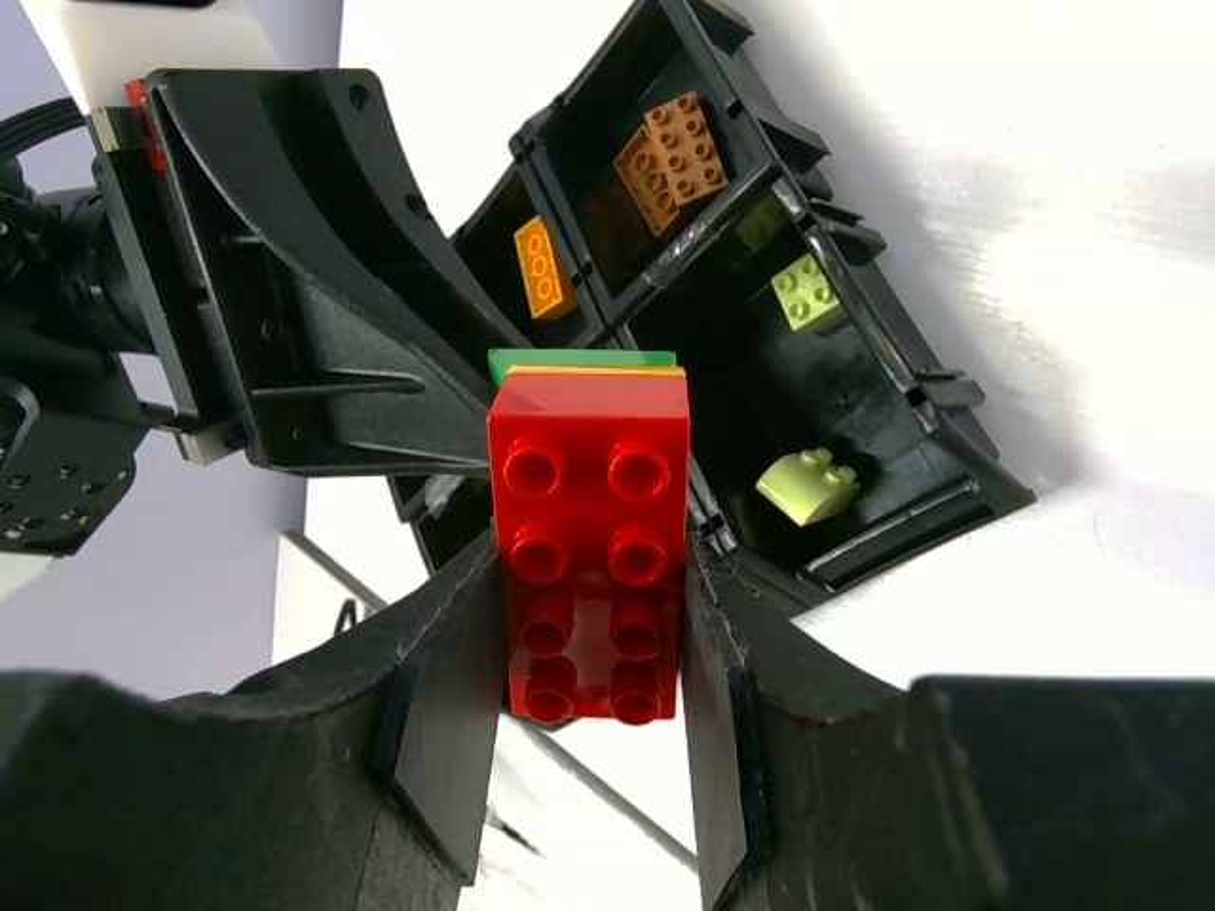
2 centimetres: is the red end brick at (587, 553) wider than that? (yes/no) Yes
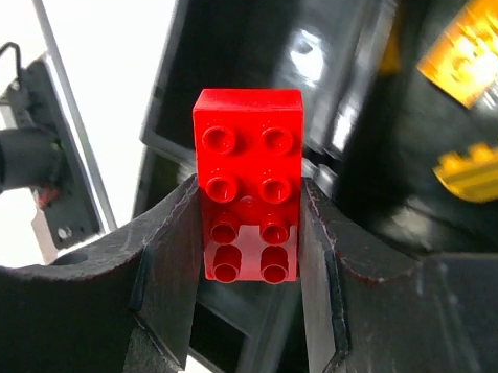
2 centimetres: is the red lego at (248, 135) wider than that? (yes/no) Yes
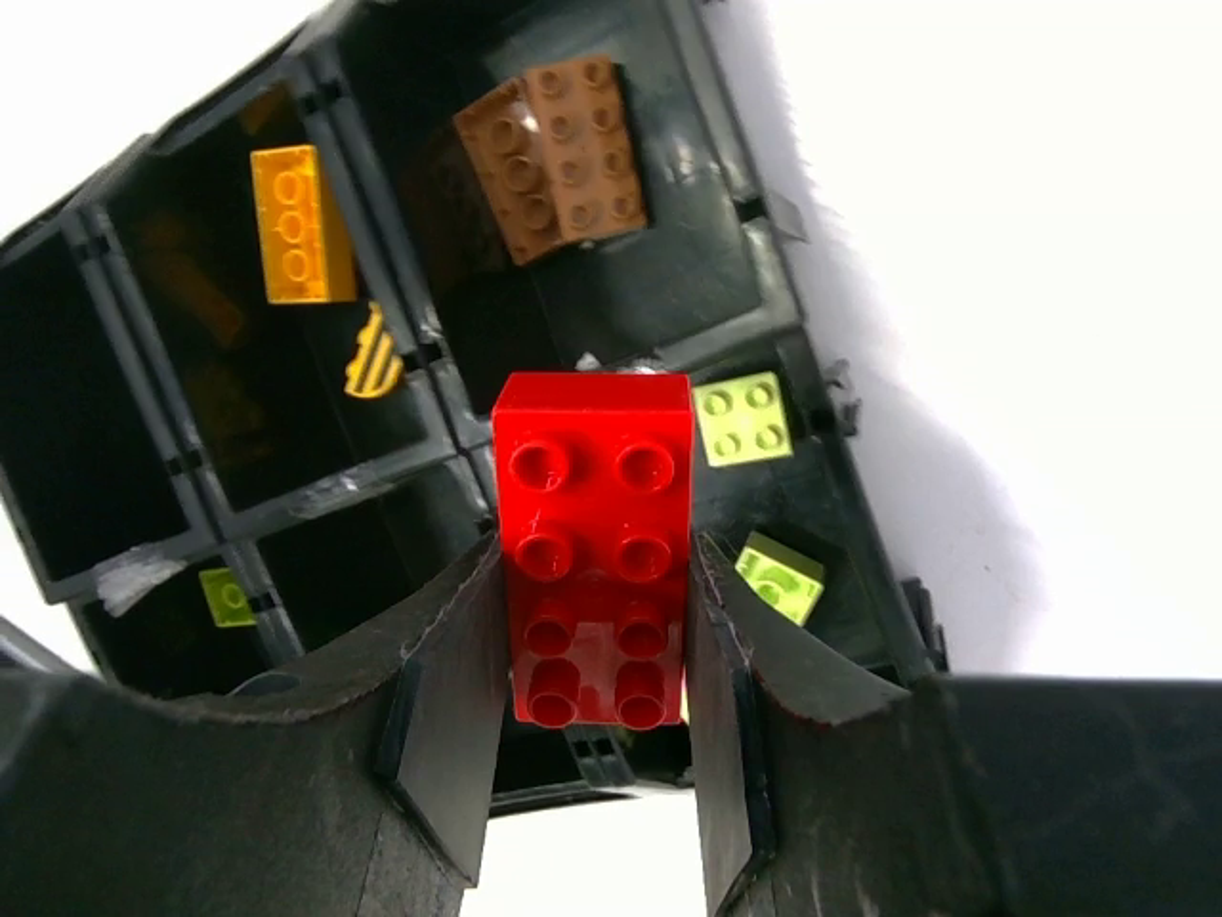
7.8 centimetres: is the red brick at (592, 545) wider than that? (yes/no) No
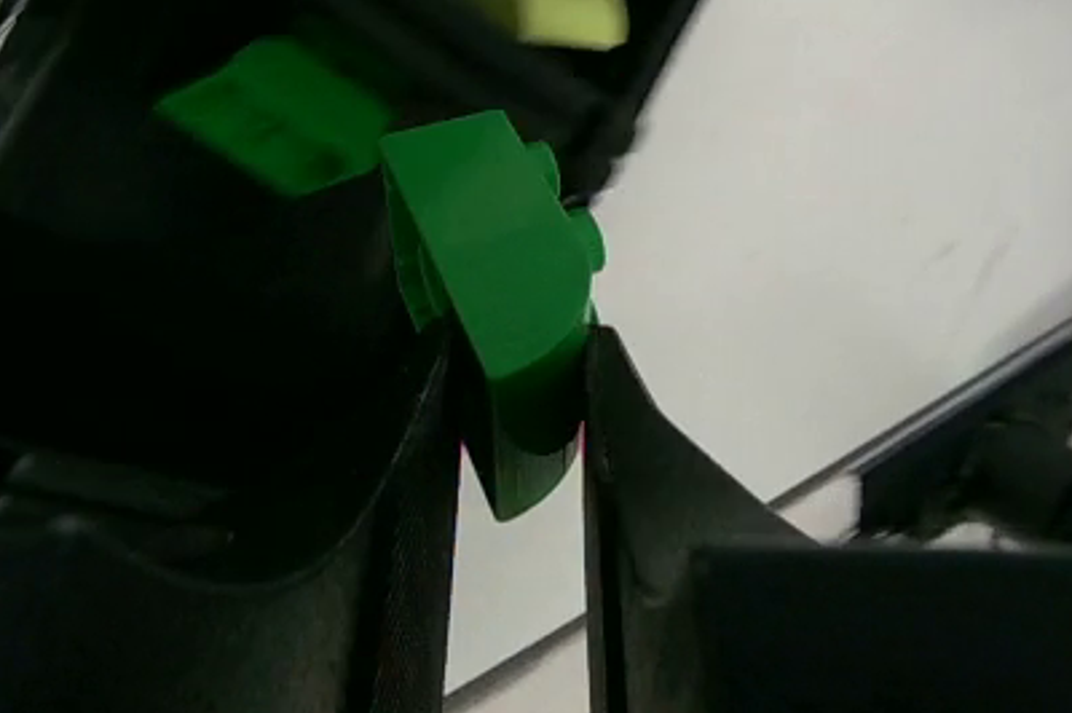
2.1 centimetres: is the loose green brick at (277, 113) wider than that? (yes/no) Yes
